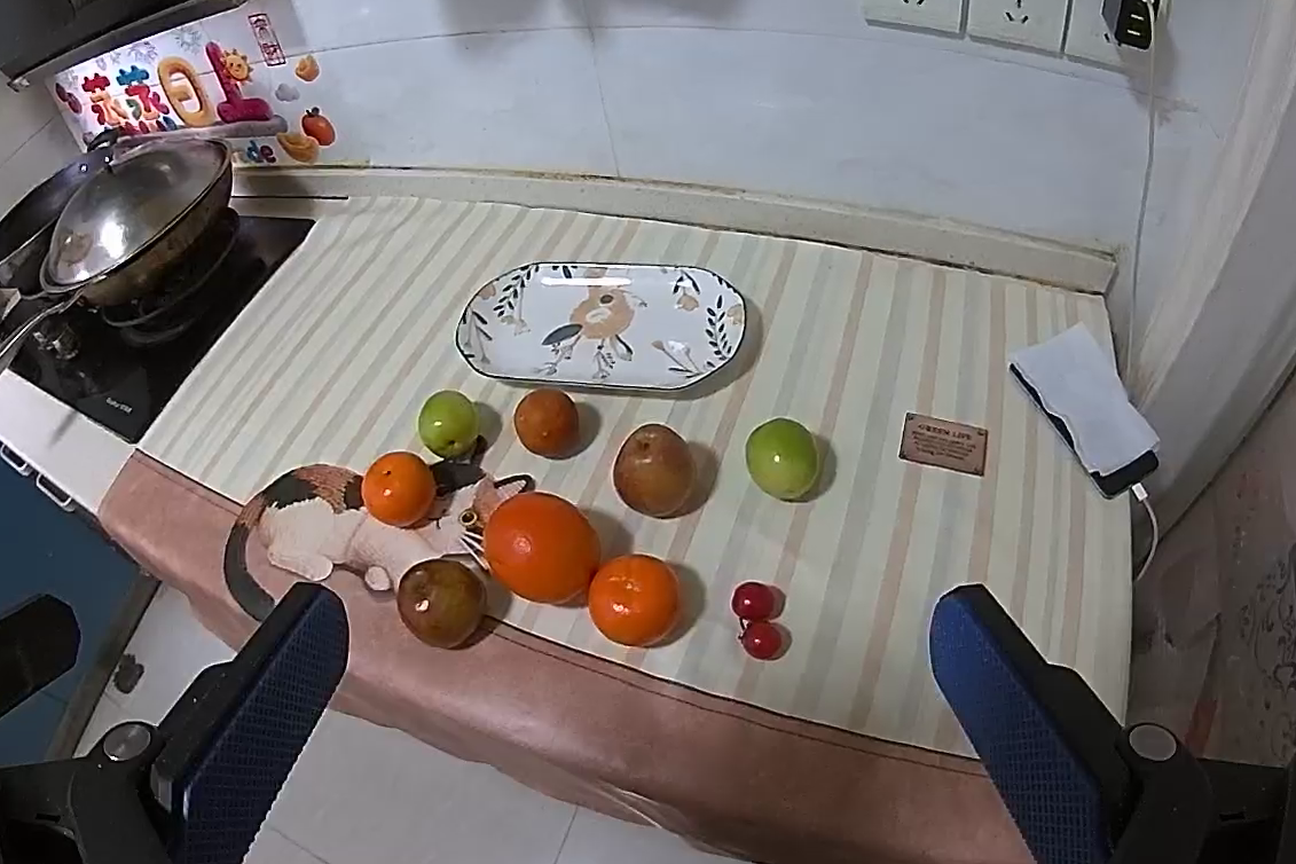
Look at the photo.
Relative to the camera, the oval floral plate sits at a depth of 69 cm.
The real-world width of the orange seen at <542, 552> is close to 8 cm.
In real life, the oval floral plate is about 28 cm long.
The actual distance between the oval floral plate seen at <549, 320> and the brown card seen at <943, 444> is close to 39 cm.
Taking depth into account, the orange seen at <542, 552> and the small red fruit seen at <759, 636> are 16 cm apart.
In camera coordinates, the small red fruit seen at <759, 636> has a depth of 46 cm.
